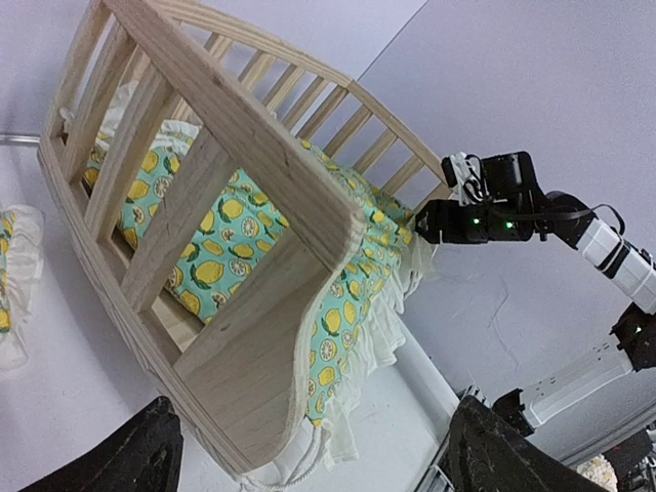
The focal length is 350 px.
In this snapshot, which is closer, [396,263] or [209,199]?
[209,199]

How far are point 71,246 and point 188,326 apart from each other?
20.5 centimetres

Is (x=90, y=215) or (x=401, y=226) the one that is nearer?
(x=90, y=215)

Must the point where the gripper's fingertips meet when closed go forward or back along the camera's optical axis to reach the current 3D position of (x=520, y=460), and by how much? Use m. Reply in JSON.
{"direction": "back", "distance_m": 0.036}

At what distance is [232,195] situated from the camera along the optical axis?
0.340 metres

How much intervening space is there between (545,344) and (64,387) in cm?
81.5

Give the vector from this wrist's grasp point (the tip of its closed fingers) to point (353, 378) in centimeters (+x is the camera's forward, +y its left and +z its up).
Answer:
(26.0, -3.7, -9.4)

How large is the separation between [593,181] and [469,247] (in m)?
0.308

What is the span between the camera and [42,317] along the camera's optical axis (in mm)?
272

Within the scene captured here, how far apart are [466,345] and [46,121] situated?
0.837 metres

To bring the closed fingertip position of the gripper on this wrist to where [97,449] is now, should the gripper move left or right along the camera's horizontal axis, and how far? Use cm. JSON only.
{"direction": "left", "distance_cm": 5.0}

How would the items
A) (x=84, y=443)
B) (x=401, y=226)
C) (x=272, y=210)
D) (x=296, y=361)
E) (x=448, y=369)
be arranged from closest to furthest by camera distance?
(x=296, y=361), (x=84, y=443), (x=272, y=210), (x=401, y=226), (x=448, y=369)

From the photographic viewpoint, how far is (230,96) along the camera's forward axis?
0.521 ft

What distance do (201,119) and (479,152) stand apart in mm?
663

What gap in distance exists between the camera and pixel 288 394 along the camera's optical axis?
0.583 feet

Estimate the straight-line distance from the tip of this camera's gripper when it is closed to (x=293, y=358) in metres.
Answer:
0.079

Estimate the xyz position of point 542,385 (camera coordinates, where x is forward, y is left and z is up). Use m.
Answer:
(0.462, -0.367, -0.239)

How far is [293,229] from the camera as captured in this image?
15.6cm

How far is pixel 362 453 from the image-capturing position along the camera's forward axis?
1.382ft

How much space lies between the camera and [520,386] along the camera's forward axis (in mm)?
648

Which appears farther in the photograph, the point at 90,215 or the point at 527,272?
the point at 527,272

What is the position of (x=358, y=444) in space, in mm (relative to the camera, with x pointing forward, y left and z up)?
(431, -54, -284)

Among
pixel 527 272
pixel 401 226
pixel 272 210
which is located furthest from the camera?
pixel 527 272

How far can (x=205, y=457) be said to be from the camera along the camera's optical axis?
11.63 inches

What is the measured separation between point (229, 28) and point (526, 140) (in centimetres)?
60.2

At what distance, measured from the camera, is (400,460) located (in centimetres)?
45.1

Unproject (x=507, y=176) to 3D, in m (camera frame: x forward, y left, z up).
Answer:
(0.406, -0.244, 0.083)
